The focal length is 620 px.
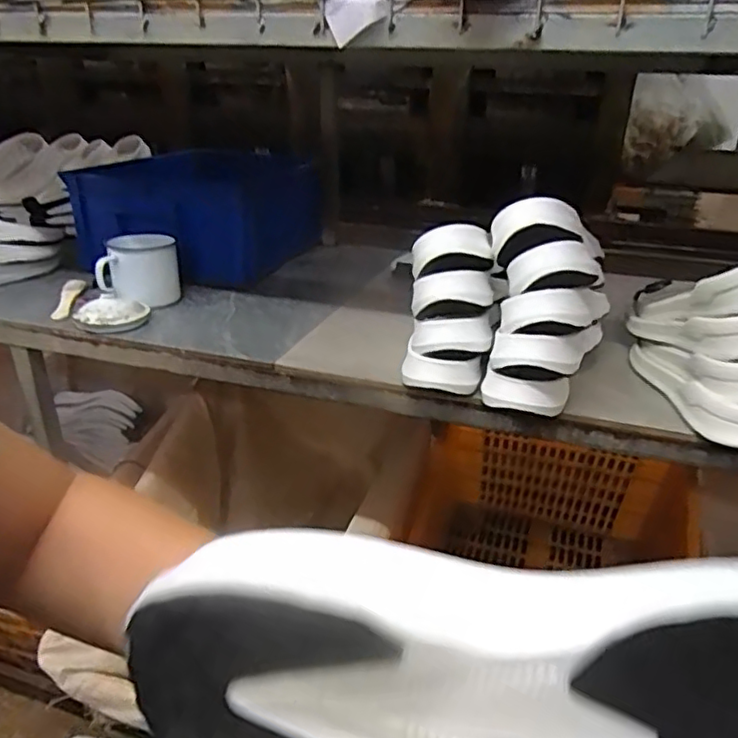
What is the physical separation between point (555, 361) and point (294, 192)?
89.3 centimetres

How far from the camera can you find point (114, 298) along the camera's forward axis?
0.873 meters

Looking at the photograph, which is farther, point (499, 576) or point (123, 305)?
point (123, 305)

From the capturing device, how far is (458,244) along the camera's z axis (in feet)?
2.199

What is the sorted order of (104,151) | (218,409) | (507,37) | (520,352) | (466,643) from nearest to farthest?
(466,643), (507,37), (520,352), (218,409), (104,151)

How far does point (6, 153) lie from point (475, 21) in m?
1.323

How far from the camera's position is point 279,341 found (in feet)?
2.824

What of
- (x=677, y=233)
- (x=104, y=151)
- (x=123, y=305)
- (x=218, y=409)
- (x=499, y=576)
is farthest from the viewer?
(x=677, y=233)

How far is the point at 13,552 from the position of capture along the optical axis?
0.332 meters

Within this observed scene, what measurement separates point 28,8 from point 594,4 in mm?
595

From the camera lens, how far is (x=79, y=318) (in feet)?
2.813

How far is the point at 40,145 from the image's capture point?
59.50 inches

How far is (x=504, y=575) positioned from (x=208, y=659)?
0.354 ft

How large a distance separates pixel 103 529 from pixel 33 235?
87.7 cm

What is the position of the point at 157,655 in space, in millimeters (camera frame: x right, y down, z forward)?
(-75, 101, 219)

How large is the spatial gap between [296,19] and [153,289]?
484 millimetres

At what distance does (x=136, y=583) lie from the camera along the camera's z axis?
32.3 cm

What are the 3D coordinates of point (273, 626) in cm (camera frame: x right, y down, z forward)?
(-3.1, 8.5, 20.4)

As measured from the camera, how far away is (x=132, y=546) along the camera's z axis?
13.00 inches

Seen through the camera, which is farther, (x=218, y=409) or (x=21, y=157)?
(x=21, y=157)

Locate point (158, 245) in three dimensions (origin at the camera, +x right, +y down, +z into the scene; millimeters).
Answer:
(-327, -192, 963)

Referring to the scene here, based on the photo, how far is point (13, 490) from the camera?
1.084 feet

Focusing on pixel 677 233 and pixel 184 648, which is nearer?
pixel 184 648
